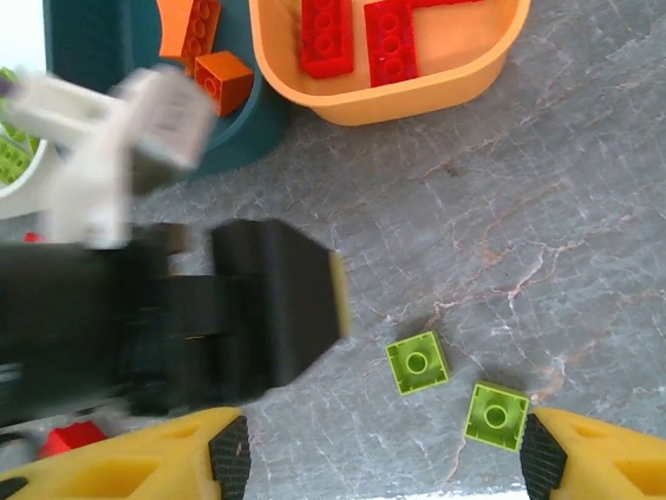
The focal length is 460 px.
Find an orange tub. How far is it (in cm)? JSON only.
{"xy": [463, 40], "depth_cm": 31.6}
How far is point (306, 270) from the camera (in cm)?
17.4
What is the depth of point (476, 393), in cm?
27.6
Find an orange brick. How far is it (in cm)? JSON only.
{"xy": [187, 5], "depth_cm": 33.8}
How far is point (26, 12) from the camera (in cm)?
41.8
